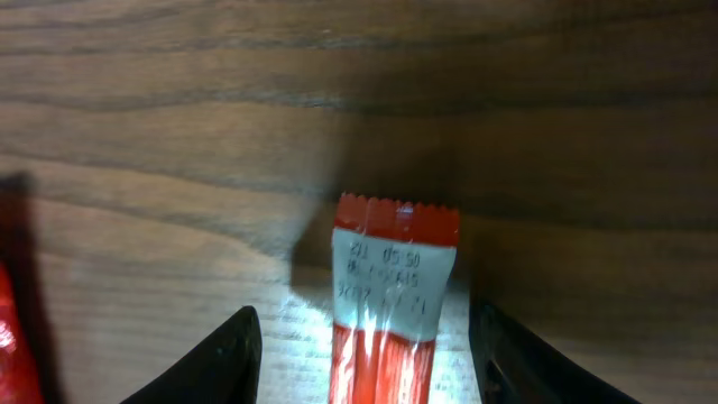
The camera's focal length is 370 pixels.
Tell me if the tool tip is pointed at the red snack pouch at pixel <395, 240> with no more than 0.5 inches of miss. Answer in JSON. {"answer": false}
